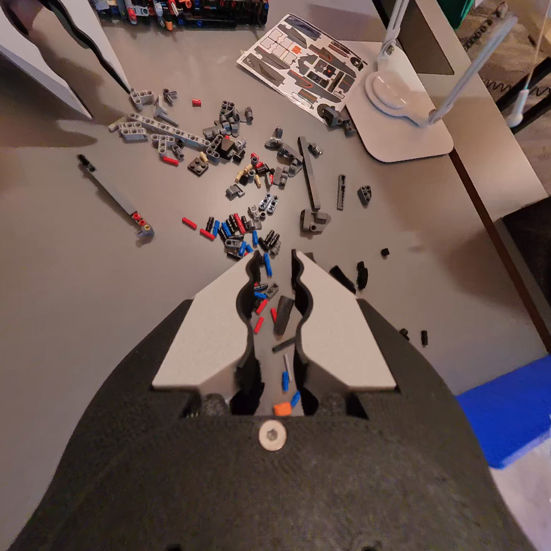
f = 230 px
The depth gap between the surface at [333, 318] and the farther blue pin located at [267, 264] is 155 millimetres.
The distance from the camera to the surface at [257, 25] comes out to 338 millimetres.
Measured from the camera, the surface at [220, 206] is 250 millimetres away.
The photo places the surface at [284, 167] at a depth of 276 millimetres.
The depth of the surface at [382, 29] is 408 millimetres.
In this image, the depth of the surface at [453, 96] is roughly 299 millimetres.
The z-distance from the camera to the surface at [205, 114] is 277 millimetres.
